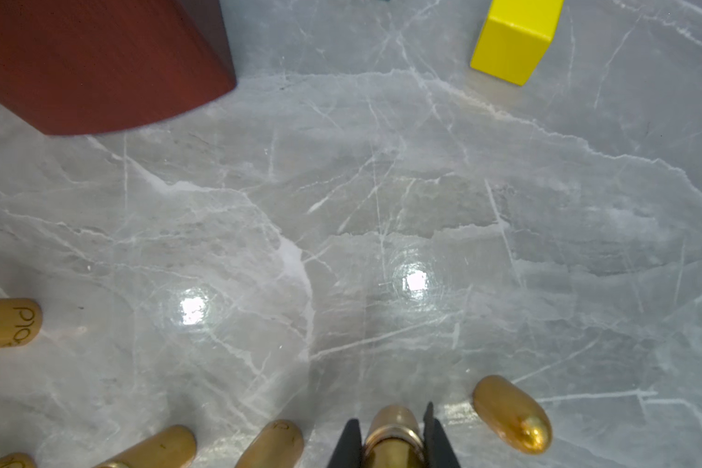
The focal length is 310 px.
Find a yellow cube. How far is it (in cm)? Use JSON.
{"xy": [525, 7], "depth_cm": 13.6}
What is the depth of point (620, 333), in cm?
14.6
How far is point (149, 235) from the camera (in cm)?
14.5
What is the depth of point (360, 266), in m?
0.15
